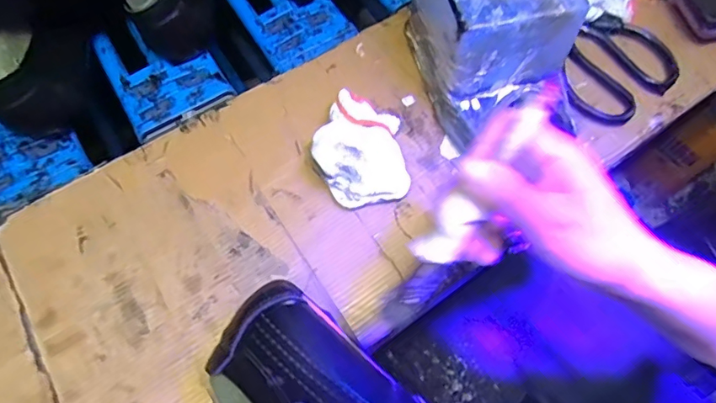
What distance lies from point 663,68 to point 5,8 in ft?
2.504

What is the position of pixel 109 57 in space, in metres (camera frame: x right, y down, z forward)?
(-0.242, -0.143, 0.493)

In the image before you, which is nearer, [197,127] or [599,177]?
[599,177]

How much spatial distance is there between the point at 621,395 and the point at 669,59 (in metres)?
0.315

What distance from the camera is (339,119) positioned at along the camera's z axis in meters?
0.397

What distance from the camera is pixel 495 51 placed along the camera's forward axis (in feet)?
1.115

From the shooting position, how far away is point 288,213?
39.6 centimetres

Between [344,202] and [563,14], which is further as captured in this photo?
[344,202]

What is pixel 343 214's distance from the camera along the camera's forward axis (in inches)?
15.48

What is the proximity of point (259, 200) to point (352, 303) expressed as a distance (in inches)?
4.36

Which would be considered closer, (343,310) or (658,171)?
(343,310)

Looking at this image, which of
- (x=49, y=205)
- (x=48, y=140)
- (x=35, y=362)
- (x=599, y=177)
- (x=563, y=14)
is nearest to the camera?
(x=599, y=177)

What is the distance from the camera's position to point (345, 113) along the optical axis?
1.302 ft

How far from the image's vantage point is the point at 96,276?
1.275ft

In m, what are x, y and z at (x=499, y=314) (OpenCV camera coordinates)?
(0.159, 0.124, 0.544)

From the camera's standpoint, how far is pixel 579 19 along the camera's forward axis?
326 mm

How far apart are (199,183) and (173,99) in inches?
4.48

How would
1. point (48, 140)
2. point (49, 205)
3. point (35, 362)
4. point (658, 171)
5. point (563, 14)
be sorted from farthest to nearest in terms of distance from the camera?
1. point (658, 171)
2. point (48, 140)
3. point (49, 205)
4. point (35, 362)
5. point (563, 14)

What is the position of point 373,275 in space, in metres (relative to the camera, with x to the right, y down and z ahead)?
(0.013, 0.055, 0.377)

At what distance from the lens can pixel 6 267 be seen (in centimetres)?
39.0

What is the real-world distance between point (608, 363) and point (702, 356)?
19.7 centimetres

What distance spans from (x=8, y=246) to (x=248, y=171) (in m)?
0.181

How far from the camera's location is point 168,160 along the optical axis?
0.416 meters
